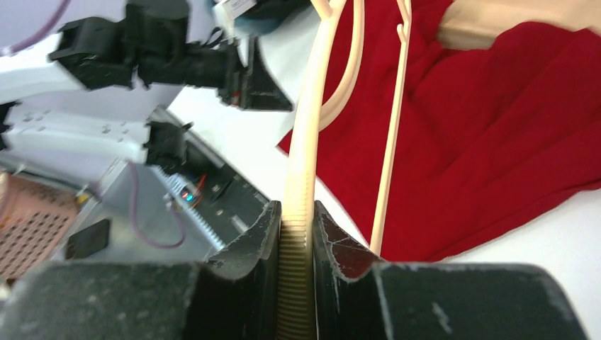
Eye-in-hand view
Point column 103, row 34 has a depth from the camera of 0.366 metres.
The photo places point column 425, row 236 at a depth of 0.413 metres.
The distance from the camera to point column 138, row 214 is 0.725 metres.
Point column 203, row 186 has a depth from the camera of 0.658 metres.
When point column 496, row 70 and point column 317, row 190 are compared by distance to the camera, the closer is point column 496, row 70.
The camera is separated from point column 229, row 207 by 0.606 metres.
